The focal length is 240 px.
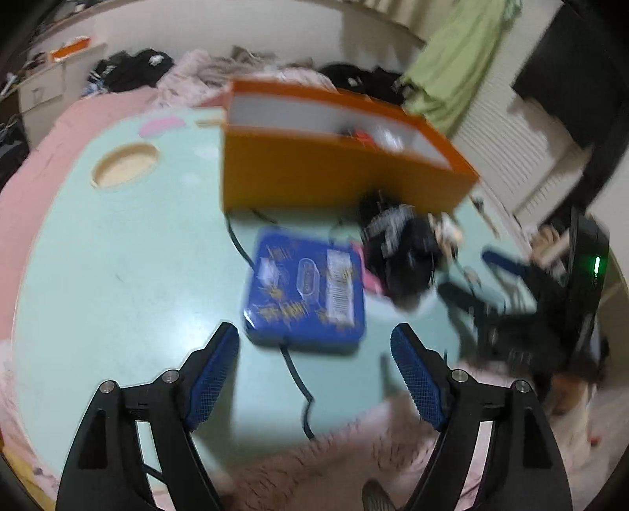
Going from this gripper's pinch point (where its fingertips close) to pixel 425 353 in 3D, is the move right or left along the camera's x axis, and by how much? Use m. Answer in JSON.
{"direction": "right", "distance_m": 0.045}

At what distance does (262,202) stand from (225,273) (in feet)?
0.20

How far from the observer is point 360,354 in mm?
135

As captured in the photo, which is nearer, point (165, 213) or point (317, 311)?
point (317, 311)

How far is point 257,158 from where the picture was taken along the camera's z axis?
135mm

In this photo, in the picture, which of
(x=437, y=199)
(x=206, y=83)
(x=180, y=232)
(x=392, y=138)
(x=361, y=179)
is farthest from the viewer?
(x=206, y=83)

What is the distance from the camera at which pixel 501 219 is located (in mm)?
750

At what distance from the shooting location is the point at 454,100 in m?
0.73

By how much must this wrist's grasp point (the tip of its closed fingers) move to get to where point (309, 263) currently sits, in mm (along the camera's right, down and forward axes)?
(-1, -35, 2)

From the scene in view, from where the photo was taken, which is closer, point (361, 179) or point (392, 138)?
point (361, 179)

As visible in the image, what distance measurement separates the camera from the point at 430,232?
148 mm

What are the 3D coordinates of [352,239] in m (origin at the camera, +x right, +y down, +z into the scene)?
(0.032, -0.019, 0.186)

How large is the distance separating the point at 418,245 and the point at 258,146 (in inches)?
4.51

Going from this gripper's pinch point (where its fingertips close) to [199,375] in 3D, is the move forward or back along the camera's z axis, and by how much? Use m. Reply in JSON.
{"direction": "back", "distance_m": 0.060}

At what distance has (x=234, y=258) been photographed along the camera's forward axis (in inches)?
5.79

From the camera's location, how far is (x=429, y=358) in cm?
8.0

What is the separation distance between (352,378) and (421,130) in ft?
0.99

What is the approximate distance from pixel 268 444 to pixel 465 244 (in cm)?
27.4

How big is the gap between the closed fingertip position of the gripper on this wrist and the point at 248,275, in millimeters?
49

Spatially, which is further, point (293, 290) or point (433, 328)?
point (433, 328)

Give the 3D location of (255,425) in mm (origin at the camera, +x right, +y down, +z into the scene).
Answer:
(-27, 79, 96)

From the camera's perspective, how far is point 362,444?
0.10 m

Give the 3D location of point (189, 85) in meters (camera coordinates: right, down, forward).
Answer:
(-0.449, -0.653, 0.621)

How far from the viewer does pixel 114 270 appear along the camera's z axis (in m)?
0.11

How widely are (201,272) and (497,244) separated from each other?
0.36 metres

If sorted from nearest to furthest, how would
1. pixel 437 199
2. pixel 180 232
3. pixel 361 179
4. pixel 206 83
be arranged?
pixel 180 232 → pixel 361 179 → pixel 437 199 → pixel 206 83

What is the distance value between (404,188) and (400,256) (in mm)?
78
